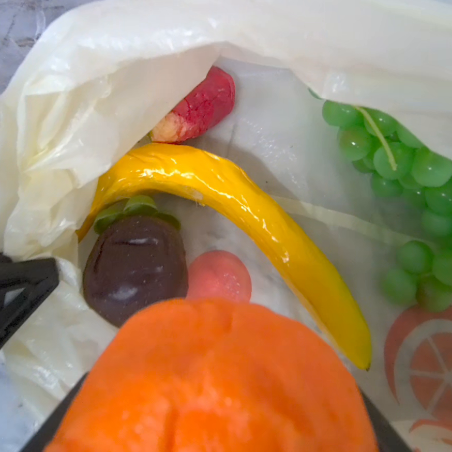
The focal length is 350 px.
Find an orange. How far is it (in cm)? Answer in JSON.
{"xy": [217, 409], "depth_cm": 5.8}
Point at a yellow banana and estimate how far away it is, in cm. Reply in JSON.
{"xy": [186, 172], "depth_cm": 20.7}
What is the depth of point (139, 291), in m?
0.171
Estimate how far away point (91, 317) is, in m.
0.171
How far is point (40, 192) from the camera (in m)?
0.154
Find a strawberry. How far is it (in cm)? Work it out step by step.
Location: (199, 111)
Edges: (169, 143), (232, 78)
Size in pixels = √((232 − 169)² + (143 − 78)²) = 91 px
Actual size ≈ 6.1 cm
Depth = focal length × actual size ÷ size in pixels = 350 × 6.1 ÷ 91 = 23.5 cm
